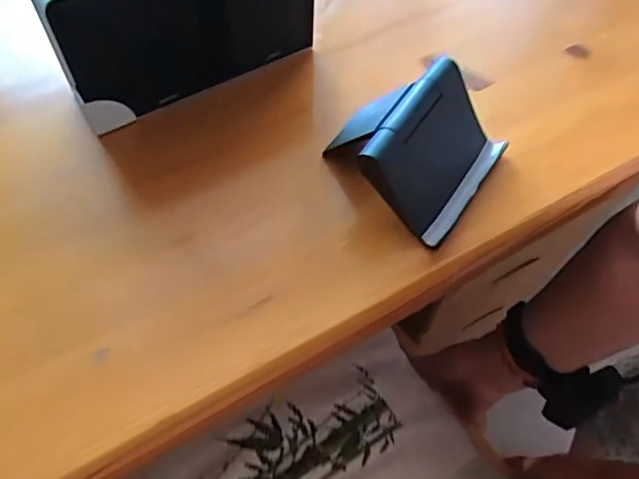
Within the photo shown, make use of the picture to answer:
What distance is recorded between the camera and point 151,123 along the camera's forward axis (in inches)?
15.17

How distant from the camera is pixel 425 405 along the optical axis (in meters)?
0.537

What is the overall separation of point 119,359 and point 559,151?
31.9 centimetres

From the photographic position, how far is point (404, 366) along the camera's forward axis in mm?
565

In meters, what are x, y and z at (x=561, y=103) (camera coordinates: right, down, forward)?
(0.180, -0.101, 0.422)

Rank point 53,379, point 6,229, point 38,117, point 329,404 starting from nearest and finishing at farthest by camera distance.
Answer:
point 53,379
point 6,229
point 38,117
point 329,404

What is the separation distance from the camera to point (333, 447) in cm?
48.3

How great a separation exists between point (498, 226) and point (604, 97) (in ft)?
0.537

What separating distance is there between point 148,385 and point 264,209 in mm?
130

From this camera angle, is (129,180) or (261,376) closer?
(261,376)

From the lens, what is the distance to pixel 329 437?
48.6 cm

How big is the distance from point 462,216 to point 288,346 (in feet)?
0.446

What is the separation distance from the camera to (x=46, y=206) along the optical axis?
352 mm

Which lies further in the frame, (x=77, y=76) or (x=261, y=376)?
(x=77, y=76)

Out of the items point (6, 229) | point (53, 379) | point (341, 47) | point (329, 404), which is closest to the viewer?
point (53, 379)

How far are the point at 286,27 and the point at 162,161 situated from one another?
0.134 meters

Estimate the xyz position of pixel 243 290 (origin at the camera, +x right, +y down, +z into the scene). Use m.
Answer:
(-0.044, 0.030, 0.327)

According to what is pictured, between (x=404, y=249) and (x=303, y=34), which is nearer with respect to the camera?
(x=404, y=249)

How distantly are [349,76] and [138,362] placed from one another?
0.896ft

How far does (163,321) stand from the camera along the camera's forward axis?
317 mm

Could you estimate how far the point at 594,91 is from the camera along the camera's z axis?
1.419ft

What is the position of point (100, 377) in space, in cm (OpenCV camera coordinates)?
(-11.6, 7.3, 29.4)

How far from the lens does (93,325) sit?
311 mm
